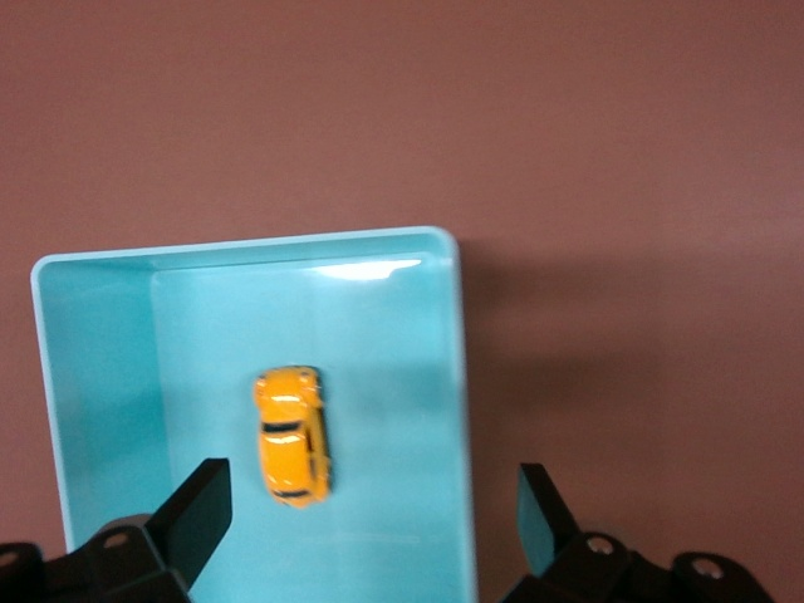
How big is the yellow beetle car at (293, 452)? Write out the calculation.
Real size ~ 10.3 cm
Opposite edges: (282, 367), (301, 506)
Size in pixels = sqrt((301 - 282)**2 + (506 - 367)**2) = 140 px
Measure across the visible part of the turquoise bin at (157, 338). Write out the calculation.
Real size ~ 25.0 cm
Opposite edges: (53, 436), (464, 413)
Size in pixels = sqrt((464 - 53)**2 + (436 - 413)**2) = 412 px
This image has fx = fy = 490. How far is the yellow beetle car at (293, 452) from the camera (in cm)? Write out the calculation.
Distance from the camera = focal length * real size / size in pixels = 490 * 10.3 / 140 = 36.0 cm
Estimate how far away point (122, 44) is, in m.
0.367
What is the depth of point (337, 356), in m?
0.377
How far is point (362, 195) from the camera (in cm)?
36.6
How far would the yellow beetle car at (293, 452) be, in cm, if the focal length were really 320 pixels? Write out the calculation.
Distance from the camera = focal length * real size / size in pixels = 320 * 10.3 / 140 = 23.5 cm
